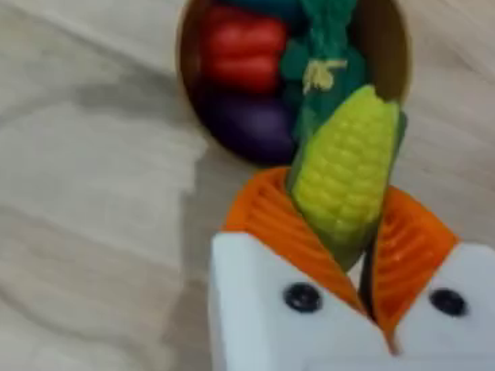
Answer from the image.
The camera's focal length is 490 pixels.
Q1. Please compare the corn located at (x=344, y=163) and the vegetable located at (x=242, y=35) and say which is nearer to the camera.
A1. The corn

